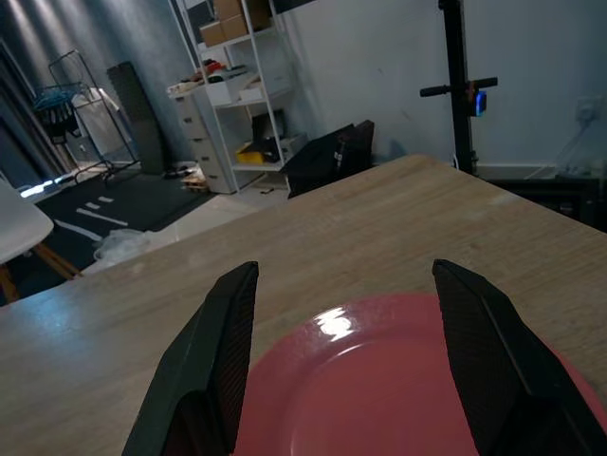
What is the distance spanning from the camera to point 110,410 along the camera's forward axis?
337 mm

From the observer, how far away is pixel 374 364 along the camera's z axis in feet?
0.941

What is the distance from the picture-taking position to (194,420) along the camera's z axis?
0.217 feet

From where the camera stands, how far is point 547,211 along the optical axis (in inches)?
16.18

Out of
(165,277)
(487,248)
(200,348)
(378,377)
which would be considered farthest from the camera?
(165,277)

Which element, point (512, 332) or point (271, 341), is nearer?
point (512, 332)

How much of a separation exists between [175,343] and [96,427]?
32.9 cm

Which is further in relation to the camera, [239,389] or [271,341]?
[271,341]

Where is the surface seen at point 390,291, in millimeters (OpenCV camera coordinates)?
(81, 66, 372)

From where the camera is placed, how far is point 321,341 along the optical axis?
303 mm

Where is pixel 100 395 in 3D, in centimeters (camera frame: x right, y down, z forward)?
(-19.2, 16.1, 35.6)

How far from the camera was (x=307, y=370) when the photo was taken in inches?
11.25

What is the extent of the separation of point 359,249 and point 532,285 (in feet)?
0.590

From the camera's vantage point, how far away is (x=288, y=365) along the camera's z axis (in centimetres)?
28.5

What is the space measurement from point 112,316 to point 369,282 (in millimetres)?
316

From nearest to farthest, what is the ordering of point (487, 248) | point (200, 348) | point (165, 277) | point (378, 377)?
point (200, 348), point (378, 377), point (487, 248), point (165, 277)

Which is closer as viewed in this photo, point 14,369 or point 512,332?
point 512,332

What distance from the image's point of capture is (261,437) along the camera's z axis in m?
0.242

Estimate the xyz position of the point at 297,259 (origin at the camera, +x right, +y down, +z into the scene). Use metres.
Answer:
(-0.011, 0.045, 0.467)

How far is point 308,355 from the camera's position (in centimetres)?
29.3

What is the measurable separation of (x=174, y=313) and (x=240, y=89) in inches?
66.97

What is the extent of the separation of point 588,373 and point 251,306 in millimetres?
251

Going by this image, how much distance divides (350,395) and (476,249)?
20.9 centimetres
